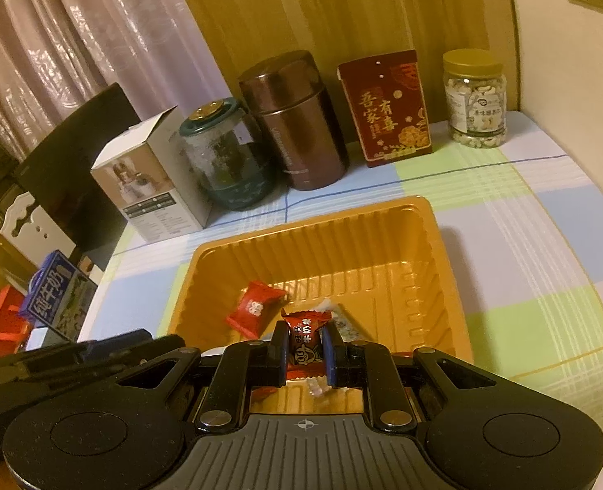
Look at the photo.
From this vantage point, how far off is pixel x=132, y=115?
approx. 76.7 cm
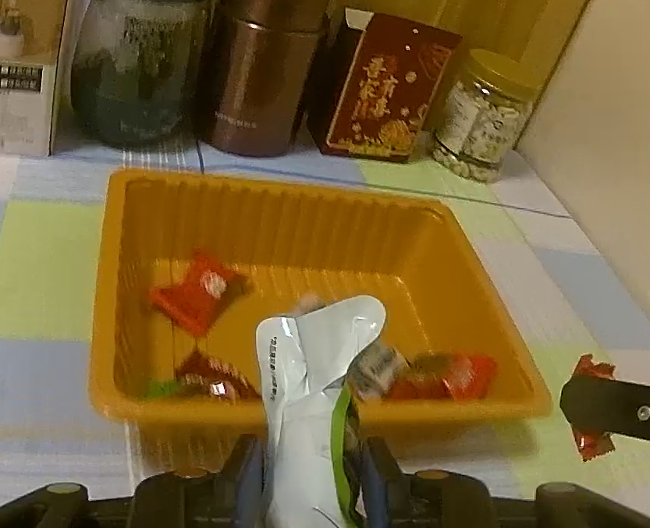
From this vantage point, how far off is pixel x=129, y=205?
approx. 38.9 cm
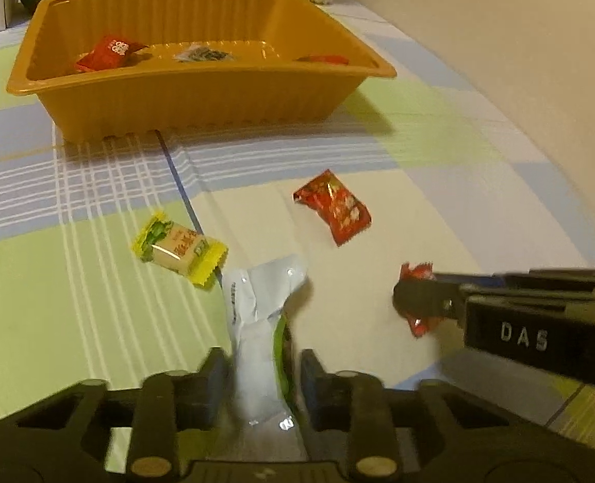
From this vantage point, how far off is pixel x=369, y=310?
approx. 20.8 cm
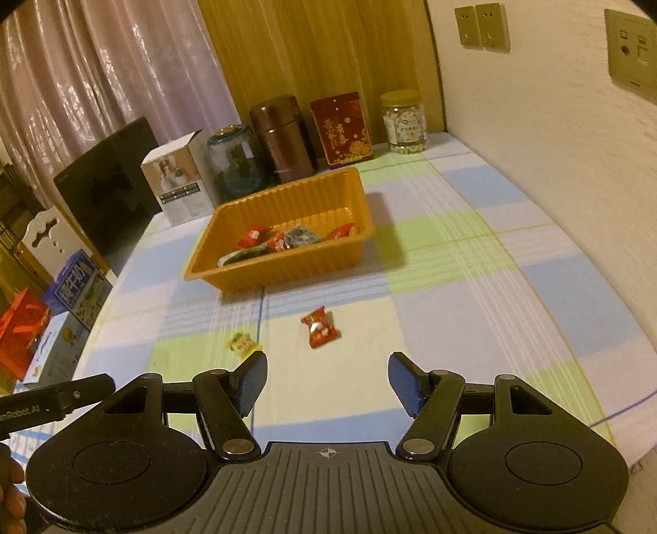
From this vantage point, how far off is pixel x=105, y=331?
approx. 46.2 cm
